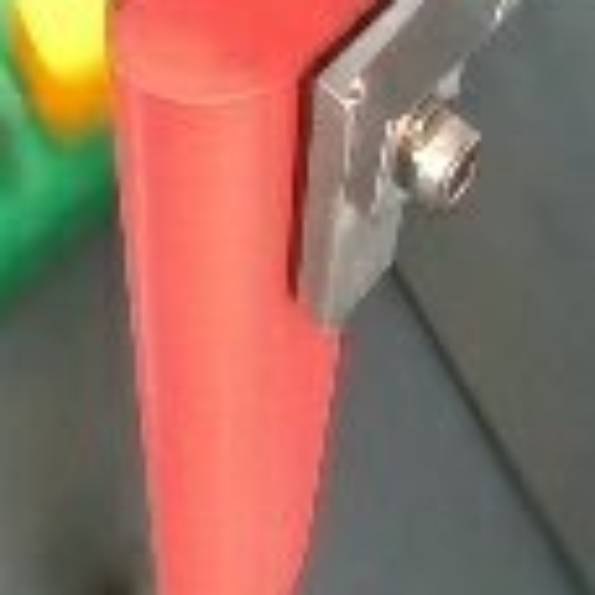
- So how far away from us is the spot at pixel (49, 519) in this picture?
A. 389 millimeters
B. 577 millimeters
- A.
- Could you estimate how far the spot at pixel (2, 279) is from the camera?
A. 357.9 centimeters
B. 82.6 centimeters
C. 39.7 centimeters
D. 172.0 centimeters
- C.
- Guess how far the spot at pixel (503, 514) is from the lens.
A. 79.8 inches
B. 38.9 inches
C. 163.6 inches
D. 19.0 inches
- D.
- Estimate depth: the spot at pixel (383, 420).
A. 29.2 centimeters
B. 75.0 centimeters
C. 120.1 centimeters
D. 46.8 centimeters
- D.
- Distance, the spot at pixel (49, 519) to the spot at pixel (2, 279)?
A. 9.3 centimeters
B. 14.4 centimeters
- A.
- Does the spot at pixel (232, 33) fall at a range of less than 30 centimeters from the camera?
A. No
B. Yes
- B.
